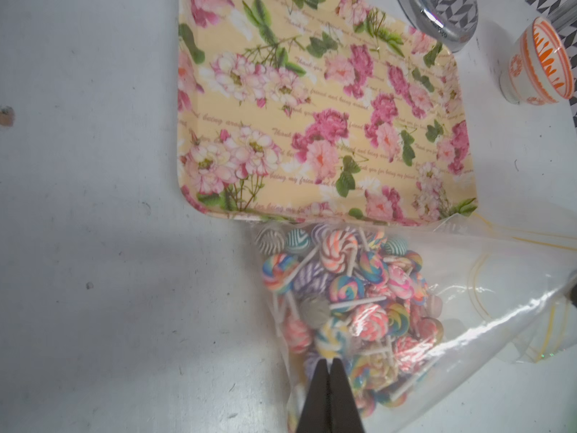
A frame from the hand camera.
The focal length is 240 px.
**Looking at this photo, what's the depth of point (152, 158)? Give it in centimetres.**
around 17.3 cm

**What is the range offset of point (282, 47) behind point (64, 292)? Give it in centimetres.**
around 8.4 cm

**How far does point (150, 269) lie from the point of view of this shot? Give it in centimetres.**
around 15.9 cm

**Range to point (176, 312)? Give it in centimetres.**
around 15.8 cm

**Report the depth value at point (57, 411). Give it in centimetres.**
around 13.2 cm

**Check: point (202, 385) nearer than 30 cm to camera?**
yes

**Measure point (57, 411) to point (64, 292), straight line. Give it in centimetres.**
around 5.6 cm

